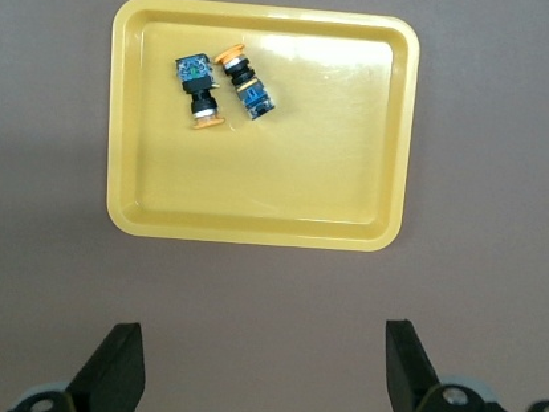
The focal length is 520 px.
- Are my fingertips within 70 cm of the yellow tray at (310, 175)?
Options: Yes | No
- Yes
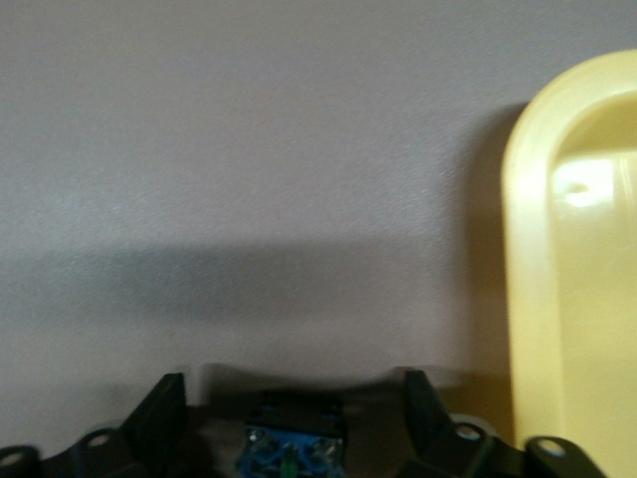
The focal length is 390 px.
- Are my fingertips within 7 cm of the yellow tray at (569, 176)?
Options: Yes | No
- No
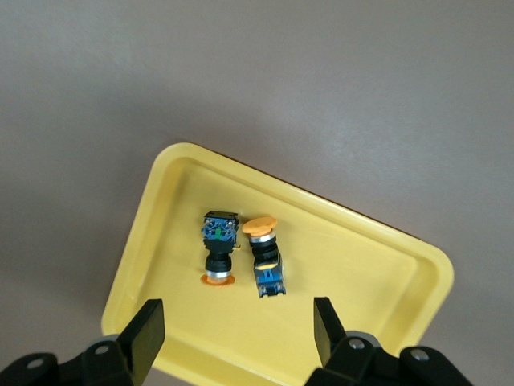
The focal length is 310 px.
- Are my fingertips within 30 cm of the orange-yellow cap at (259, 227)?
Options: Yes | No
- Yes
